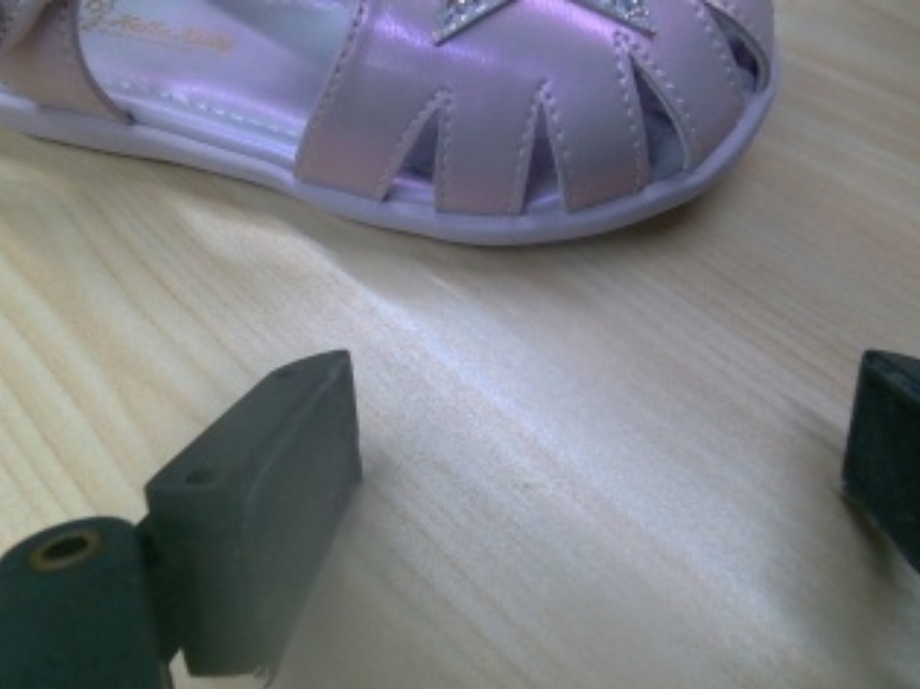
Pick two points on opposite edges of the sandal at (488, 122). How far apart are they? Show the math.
Physical span ≈ 15.2 cm
Opposite edges: (4, 122), (757, 122)
Apparent span = 757 − 4 = 753 px
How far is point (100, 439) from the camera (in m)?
0.11
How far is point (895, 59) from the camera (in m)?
0.15
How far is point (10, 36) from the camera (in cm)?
10.8
